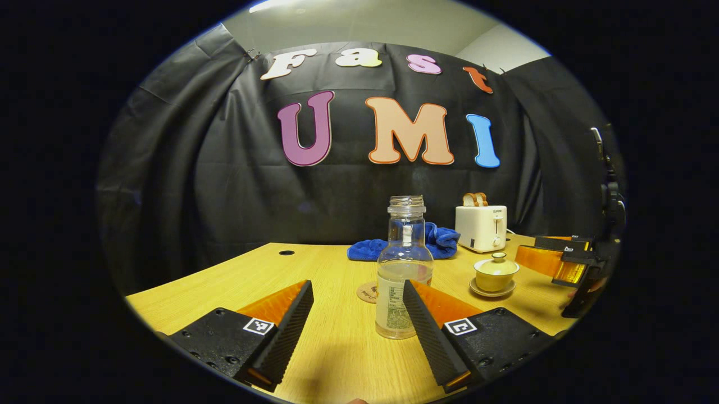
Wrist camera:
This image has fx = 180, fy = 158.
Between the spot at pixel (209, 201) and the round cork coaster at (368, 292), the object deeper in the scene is the spot at pixel (209, 201).
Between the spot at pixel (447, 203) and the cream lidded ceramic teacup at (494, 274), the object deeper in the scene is the spot at pixel (447, 203).
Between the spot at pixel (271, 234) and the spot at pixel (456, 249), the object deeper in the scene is the spot at pixel (271, 234).
